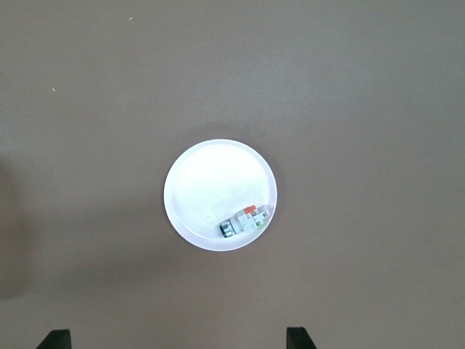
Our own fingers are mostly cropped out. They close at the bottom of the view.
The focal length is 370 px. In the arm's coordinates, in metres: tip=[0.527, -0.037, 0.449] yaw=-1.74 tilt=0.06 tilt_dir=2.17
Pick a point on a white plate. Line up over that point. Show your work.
White plate: pixel (201, 187)
Where the gripper would land: (205, 195)
Gap right in the picture ≈ -0.007 m
Gap up in the picture ≈ 0.015 m
Picture right, in the arm's axes = (cos(yaw), sin(yaw)) = (cos(-1.74), sin(-1.74)) = (-0.168, -0.986)
Picture up, in the arm's axes = (-sin(yaw), cos(yaw)) = (0.986, -0.168)
Move = gap right · picture right + gap up · picture up = -0.007 · (-0.168, -0.986) + 0.015 · (0.986, -0.168) = (0.016, 0.004) m
New position = tip + move = (0.527, -0.037) + (0.016, 0.004) = (0.543, -0.033) m
Length of the move = √(0.016² + 0.004²) = 0.016 m
Lined up before moving (within 0.02 m)? 0.016 < 0.02, so yes
